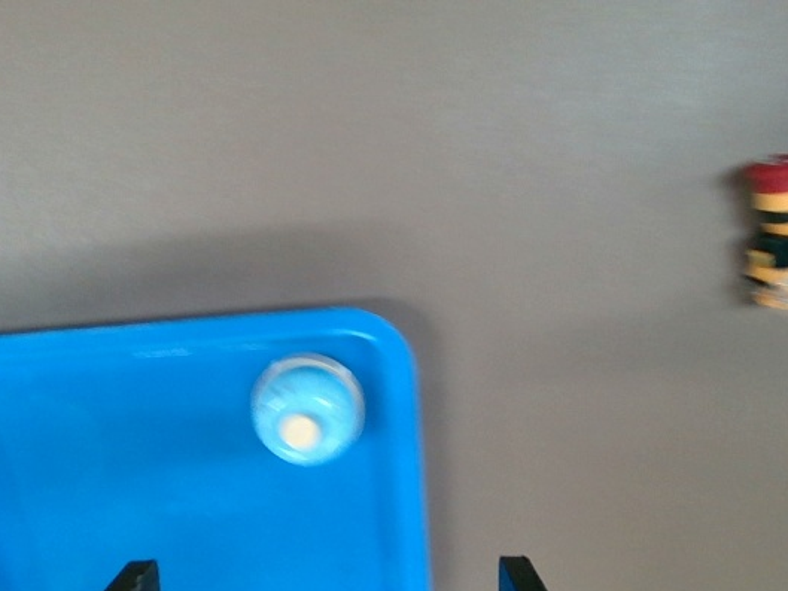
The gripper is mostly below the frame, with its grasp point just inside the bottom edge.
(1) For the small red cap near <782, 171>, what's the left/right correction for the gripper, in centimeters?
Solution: right 21.4 centimeters
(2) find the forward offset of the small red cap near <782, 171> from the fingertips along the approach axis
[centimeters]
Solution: about 12.8 centimeters
